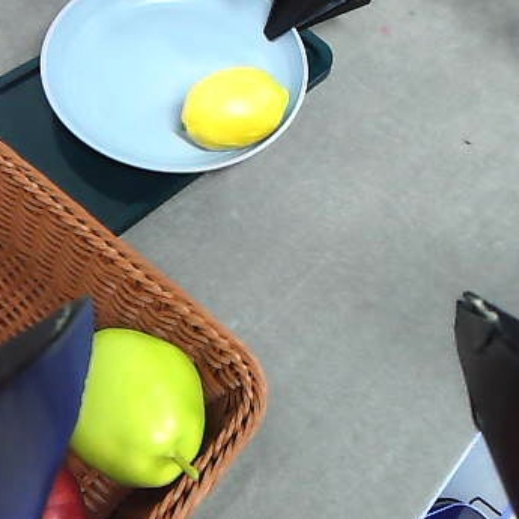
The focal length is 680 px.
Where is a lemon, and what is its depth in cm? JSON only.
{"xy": [235, 109], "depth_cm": 48.6}
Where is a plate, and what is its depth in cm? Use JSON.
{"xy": [130, 44], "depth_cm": 56.9}
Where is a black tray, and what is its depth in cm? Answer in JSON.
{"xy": [88, 172], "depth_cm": 49.7}
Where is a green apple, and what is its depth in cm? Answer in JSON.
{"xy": [139, 406], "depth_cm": 33.3}
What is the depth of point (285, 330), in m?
0.452
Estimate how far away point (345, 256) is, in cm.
48.7
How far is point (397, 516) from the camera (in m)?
0.398
